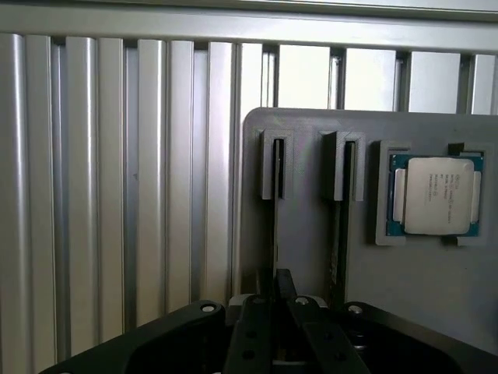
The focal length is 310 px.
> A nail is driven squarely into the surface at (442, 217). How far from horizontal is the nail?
89°
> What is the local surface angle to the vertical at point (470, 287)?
89°
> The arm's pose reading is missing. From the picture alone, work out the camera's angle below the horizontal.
86°
